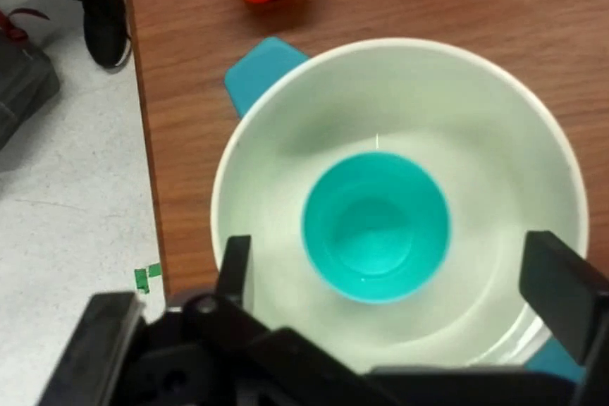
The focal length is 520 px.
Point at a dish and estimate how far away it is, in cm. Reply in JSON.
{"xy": [502, 150], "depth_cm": 20.0}
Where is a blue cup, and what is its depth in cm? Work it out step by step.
Location: (376, 227)
Edge pixels: (325, 171), (426, 281)
Size in the image = √((426 − 325)² + (281 − 171)²) = 149 px
Real size ≈ 6.1 cm
Distance = focal length × real size / size in the image = 520 × 6.1 / 149 = 21.3 cm
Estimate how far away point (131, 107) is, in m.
1.068
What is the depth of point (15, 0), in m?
1.125
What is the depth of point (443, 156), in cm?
22.4
